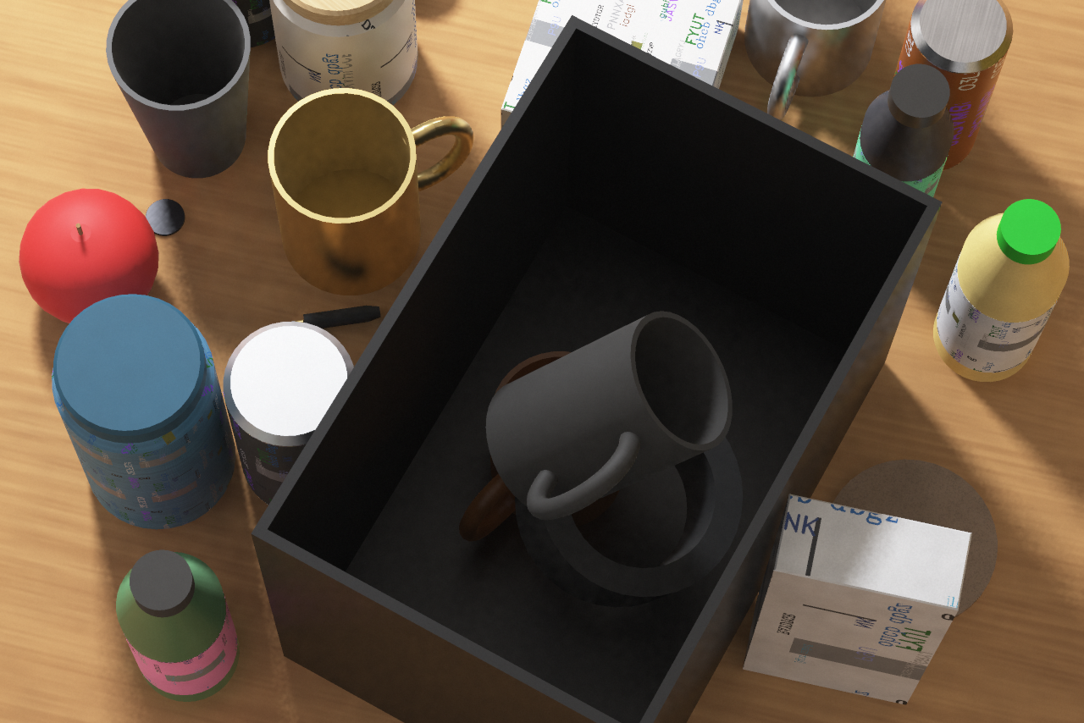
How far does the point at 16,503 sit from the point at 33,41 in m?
0.272

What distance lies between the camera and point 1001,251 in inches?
58.27

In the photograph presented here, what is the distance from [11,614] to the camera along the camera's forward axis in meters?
1.546

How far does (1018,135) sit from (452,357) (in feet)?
1.161

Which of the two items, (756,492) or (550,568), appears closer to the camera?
(550,568)

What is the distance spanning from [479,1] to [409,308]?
1.119 feet

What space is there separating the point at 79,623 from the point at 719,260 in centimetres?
38.9

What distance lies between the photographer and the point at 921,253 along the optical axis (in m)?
1.440

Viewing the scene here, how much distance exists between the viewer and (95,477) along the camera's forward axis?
4.928 ft

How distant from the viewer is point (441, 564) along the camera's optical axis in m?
1.556

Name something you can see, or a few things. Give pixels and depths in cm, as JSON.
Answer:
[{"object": "bottle", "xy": [1002, 292], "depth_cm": 149.3}]

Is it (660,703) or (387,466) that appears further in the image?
(387,466)

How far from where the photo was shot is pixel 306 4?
5.010 ft

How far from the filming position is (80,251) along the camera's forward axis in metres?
1.545

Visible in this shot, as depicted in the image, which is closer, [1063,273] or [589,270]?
[1063,273]

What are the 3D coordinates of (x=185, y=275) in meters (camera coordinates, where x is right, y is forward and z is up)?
(-0.195, 1.613, 0.047)

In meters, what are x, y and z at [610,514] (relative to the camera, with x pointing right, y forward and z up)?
(0.036, 1.566, -0.081)

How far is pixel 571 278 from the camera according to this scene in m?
1.613
